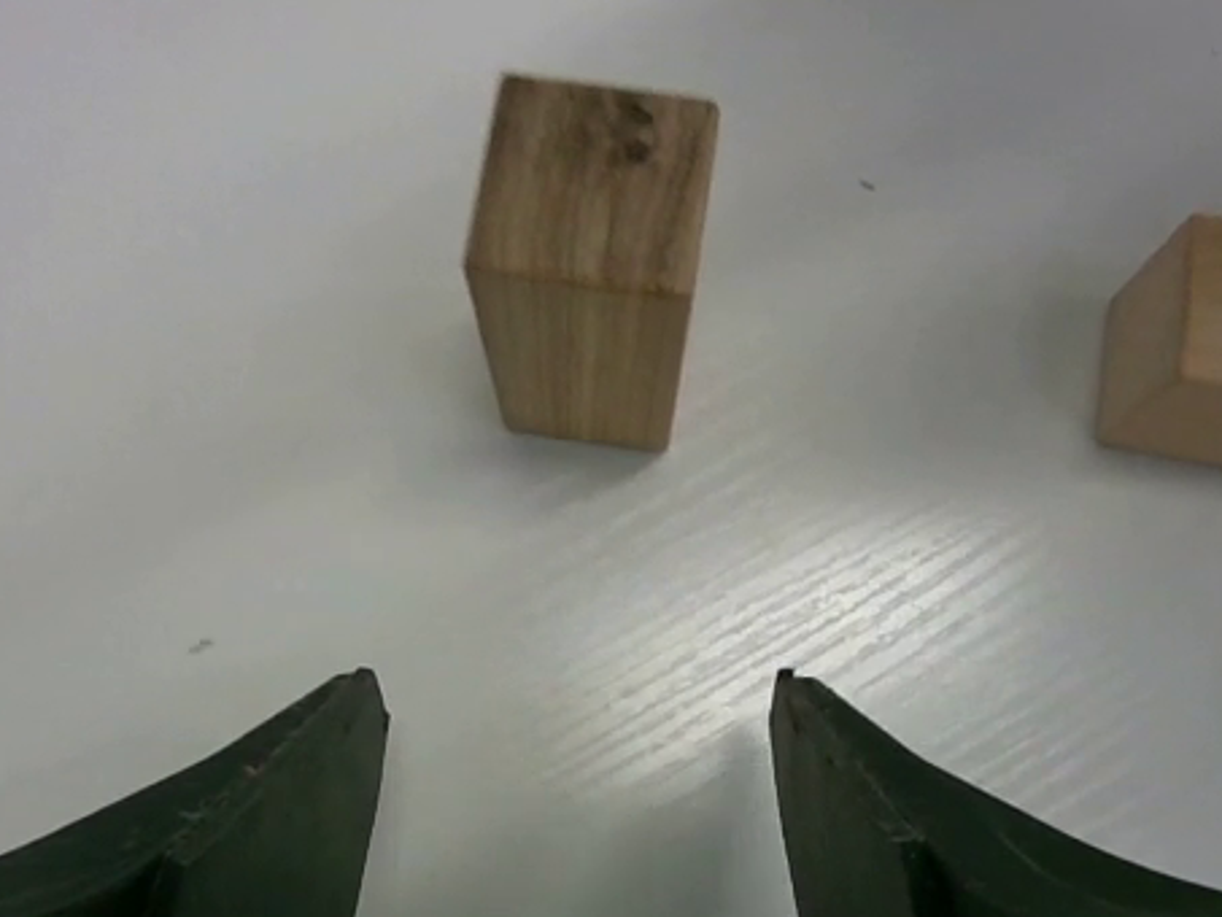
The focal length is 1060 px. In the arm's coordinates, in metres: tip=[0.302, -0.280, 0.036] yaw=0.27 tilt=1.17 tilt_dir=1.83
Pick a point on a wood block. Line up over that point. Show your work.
Wood block: pixel (589, 219)
Going straight down, the gripper lands at: (574, 732)
Error right in the image ≈ 0.003 m
Error up in the image ≈ 0.055 m
Image right, in the arm's axes = (cos(yaw), sin(yaw)) = (cos(0.27), sin(0.27)) = (0.964, 0.267)
Image up, in the arm's axes = (-sin(yaw), cos(yaw)) = (-0.267, 0.964)
Move = error right · image right + error up · image up = 0.003 · (0.964, 0.267) + 0.055 · (-0.267, 0.964) = (-0.012, 0.054) m
Target = tip + move = (0.302, -0.280) + (-0.012, 0.054) = (0.290, -0.226) m
Distance to move = √((-0.012)² + 0.054²) = 0.055 m
Lined up before moving (within 0.02 m)? 0.055 ≥ 0.02, so no
